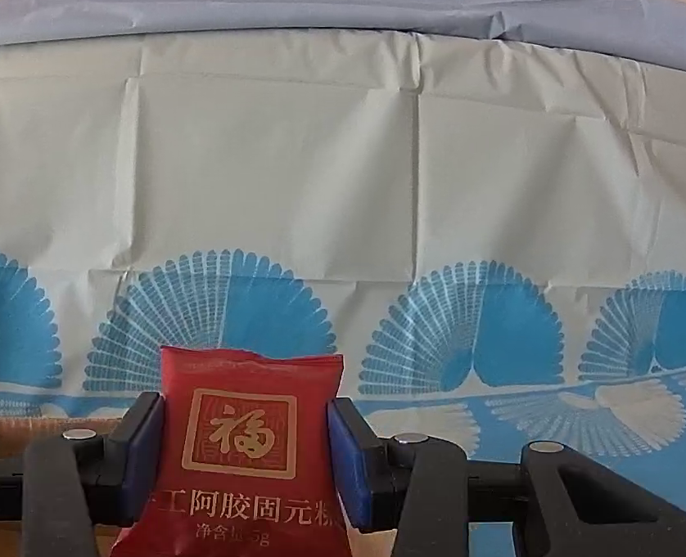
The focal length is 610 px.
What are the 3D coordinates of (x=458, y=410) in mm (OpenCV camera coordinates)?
(135, 150, 687)

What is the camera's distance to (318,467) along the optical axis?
0.382 feet

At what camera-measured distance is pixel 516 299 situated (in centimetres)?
72.9

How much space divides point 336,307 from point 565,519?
23.92 inches

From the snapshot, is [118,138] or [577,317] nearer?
[118,138]

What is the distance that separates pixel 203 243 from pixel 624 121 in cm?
58.1

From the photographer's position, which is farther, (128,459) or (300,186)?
(300,186)

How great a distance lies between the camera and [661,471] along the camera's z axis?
1.837 ft

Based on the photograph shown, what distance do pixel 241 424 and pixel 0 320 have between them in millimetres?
569

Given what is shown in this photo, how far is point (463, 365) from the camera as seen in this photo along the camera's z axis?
0.718 metres

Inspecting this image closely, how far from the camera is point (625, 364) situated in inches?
30.48

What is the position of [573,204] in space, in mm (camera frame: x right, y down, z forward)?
(298, -93, 744)

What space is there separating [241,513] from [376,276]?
0.586m

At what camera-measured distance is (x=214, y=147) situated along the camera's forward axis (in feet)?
2.092

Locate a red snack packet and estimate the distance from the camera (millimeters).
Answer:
(241, 470), 113 millimeters

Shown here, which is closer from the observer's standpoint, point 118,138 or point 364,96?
point 118,138

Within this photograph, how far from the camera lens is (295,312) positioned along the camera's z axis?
26.15 inches

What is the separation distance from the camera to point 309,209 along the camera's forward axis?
2.182 feet
